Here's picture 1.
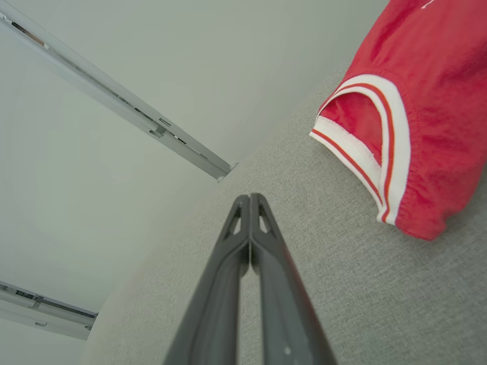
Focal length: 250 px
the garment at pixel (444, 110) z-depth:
5 inches.
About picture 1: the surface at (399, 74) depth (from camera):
7 inches.
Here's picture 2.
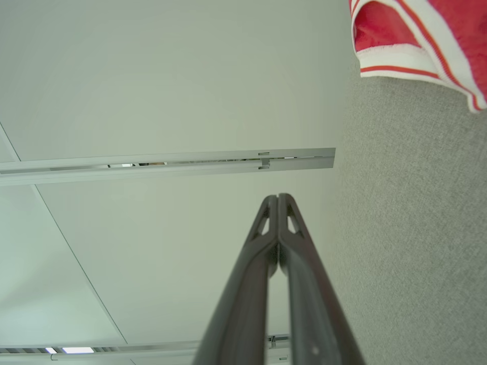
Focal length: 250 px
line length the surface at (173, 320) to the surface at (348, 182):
47 inches.
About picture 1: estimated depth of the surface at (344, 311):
7 inches.
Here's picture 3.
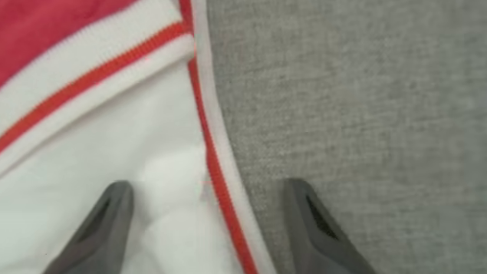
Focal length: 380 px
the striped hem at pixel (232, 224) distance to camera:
4 inches.
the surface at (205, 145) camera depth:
4 inches.
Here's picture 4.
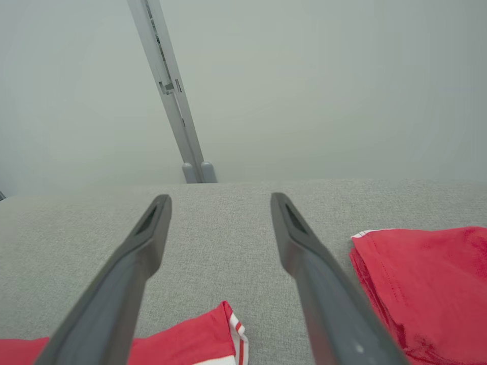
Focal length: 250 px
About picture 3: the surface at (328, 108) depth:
4 inches.
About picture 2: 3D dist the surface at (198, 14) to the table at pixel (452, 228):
27 inches.
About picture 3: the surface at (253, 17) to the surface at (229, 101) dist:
1 inch.
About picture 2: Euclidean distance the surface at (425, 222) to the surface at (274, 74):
23 inches.
